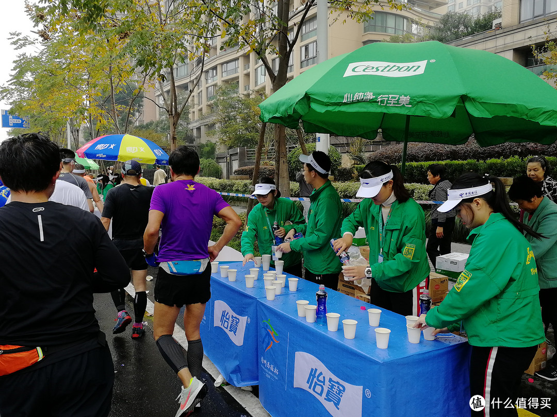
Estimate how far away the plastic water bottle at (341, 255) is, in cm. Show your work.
Endpoints: (332, 238), (347, 262)
Actual size ≈ 27.0 cm
Size in the image = sqrt((347 - 332)^2 + (262 - 238)^2) = 28 px
Focal length ≈ 410 px
Distance = focal length * actual size / size in the image = 410 * 27.0 / 28 = 395.4 cm
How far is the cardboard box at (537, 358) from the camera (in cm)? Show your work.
Endpoints: (546, 342), (530, 374)
Actual size ≈ 35.4 cm
Size in the image = sqrt((546 - 530)^2 + (374 - 342)^2) = 36 px
Distance = focal length * actual size / size in the image = 410 * 35.4 / 36 = 403.2 cm
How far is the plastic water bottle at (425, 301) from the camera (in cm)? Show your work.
Endpoints: (425, 289), (425, 314)
Actual size ≈ 17.3 cm
Size in the image = 314 - 289 = 25 px
Distance = focal length * actual size / size in the image = 410 * 17.3 / 25 = 283.7 cm
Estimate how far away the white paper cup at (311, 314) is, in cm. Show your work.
Endpoints: (310, 304), (310, 322)
Actual size ≈ 12.4 cm
Size in the image = 322 - 304 = 18 px
Distance = focal length * actual size / size in the image = 410 * 12.4 / 18 = 282.4 cm
